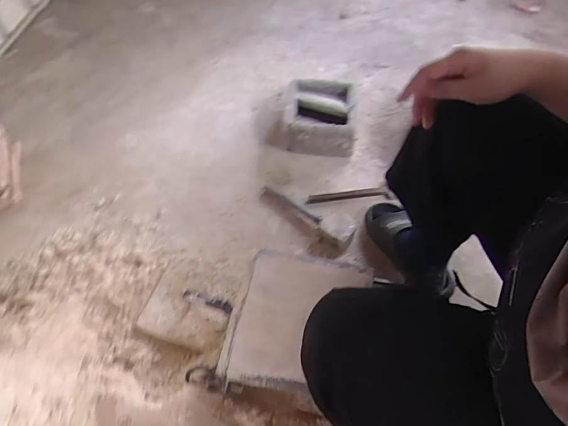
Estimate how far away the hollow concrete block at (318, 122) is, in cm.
104.2
